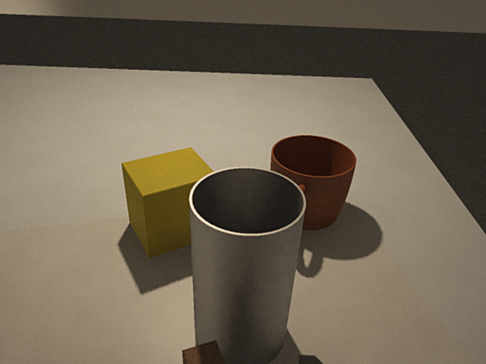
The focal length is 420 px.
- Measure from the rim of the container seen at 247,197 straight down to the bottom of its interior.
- 5 in
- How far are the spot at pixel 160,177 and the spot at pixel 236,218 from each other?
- 4 in
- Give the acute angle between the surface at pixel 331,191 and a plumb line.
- 2°
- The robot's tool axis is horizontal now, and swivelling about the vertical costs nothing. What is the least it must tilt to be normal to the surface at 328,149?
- 1°
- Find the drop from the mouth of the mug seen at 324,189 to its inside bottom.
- 3 in
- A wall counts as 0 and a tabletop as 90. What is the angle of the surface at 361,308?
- 90°
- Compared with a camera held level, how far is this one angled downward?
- 34°
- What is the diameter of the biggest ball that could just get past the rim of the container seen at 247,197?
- 3 in
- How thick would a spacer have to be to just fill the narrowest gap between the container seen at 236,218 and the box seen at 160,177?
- 3 in
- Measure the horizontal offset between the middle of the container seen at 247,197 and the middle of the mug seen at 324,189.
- 7 in
